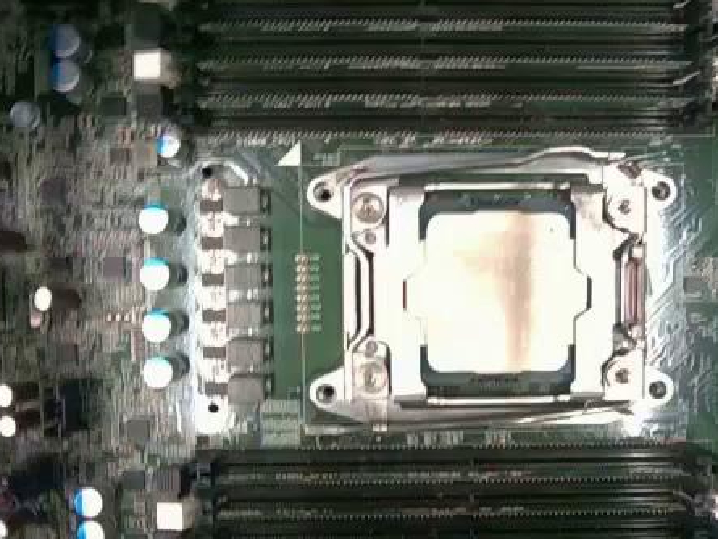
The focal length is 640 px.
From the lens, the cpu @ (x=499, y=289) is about 18.5 cm away.
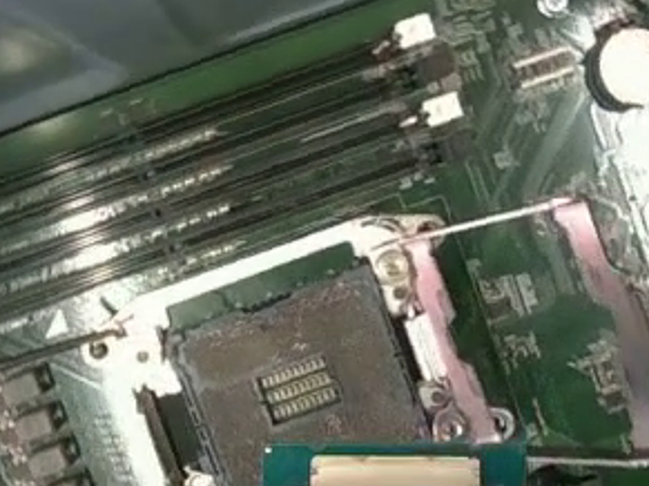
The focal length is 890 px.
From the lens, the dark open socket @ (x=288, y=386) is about 24.1 cm away.
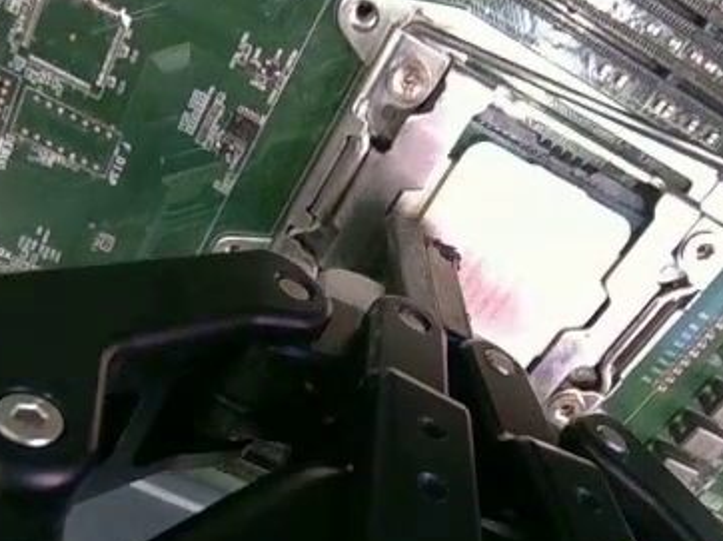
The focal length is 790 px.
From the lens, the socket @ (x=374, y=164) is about 15.5 cm away.
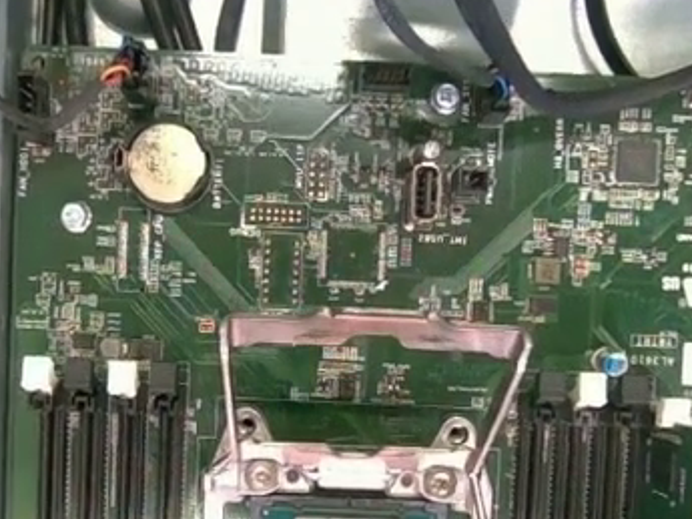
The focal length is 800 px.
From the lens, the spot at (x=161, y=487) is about 20.2 cm away.
